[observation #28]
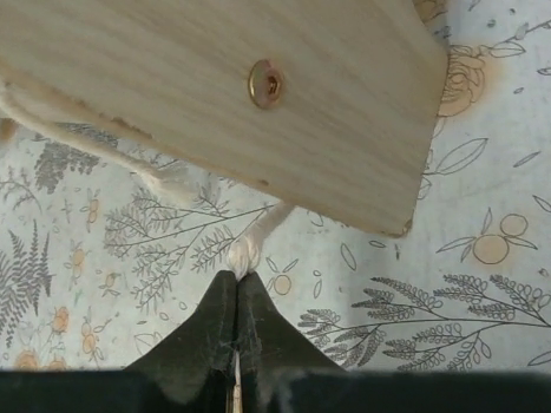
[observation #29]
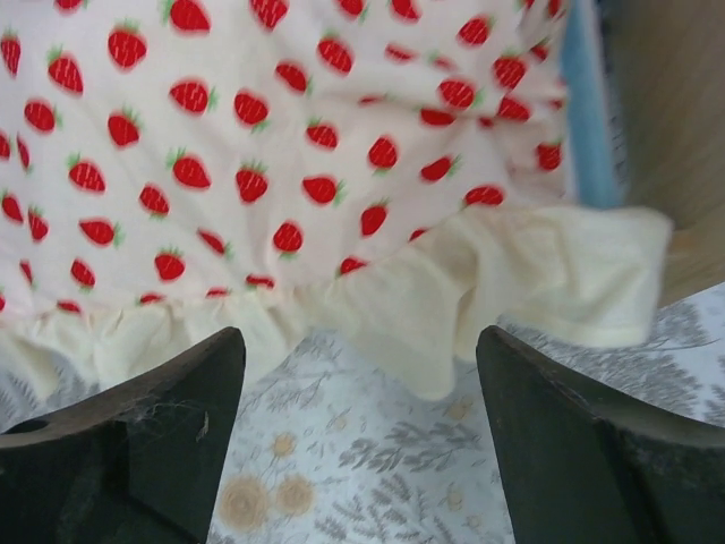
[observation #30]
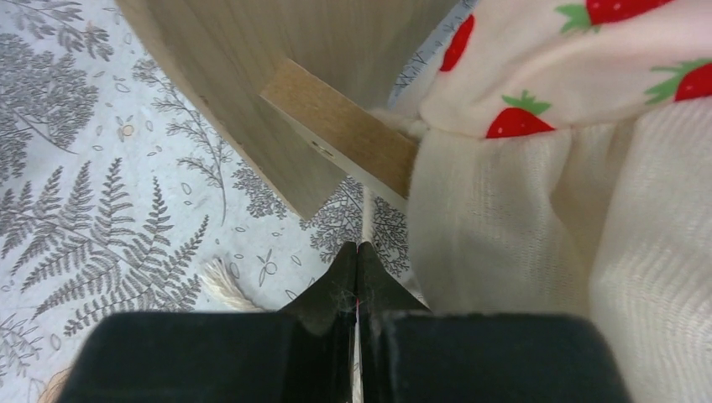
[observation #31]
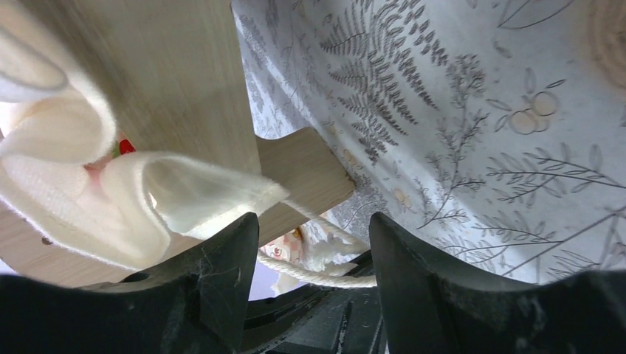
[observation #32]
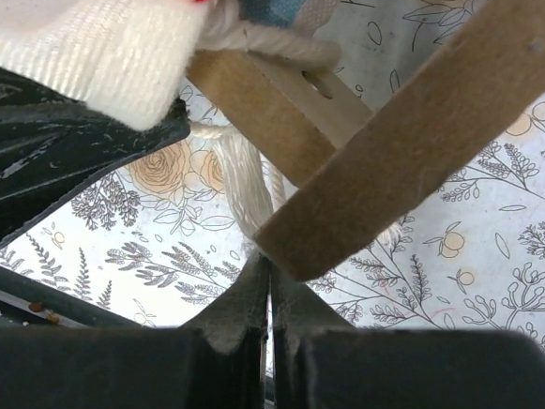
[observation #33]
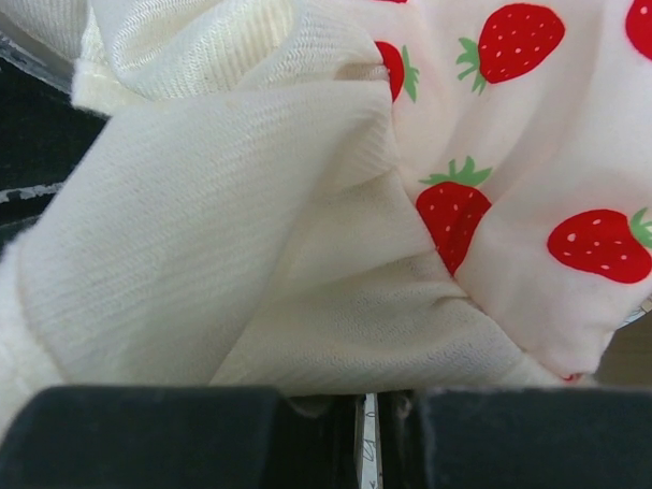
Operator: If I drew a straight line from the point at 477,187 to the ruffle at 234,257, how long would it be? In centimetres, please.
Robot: 4.6cm
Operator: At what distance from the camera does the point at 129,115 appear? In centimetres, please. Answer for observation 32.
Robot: 7.8cm
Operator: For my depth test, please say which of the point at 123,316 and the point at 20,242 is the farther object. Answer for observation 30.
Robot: the point at 20,242
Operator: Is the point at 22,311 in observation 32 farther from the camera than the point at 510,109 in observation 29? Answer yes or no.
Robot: yes
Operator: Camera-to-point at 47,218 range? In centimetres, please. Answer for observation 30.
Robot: 21.8cm
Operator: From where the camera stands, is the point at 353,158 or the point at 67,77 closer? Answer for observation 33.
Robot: the point at 353,158
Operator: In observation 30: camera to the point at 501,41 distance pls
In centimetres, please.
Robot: 7.3cm
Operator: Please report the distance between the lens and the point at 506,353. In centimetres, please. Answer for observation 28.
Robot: 17.1cm
